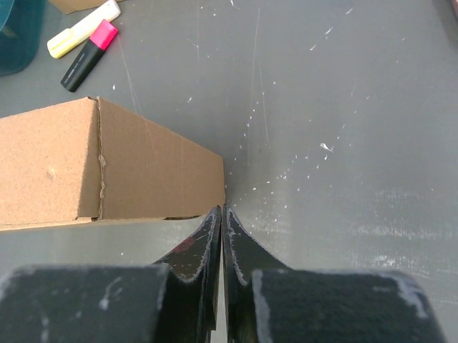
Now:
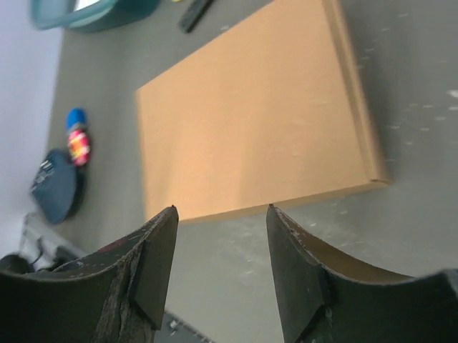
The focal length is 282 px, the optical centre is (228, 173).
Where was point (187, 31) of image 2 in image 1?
[70, 89]
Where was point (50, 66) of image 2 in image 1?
out of view
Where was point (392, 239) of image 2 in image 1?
hidden
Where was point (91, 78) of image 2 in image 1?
out of view
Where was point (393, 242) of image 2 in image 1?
hidden
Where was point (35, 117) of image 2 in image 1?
out of view
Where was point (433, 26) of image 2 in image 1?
[298, 93]
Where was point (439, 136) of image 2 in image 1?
[319, 181]
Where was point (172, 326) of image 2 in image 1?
out of view
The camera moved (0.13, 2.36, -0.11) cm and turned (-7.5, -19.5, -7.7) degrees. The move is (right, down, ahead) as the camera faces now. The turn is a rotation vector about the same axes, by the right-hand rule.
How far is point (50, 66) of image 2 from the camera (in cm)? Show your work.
Match in image 1: out of view, so can't triangulate
Estimated depth ≈ 68.8 cm
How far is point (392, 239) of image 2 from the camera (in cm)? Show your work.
Match in image 1: hidden, so can't triangulate
Estimated depth ≈ 24.1 cm
